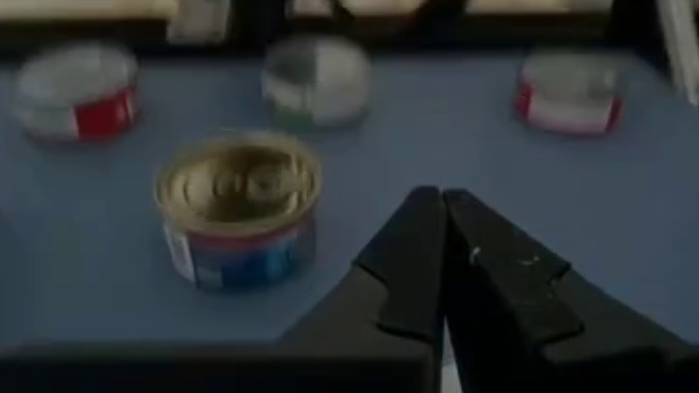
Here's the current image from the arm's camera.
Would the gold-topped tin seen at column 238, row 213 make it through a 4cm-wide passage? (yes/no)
no
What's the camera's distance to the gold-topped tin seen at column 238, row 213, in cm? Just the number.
30.7
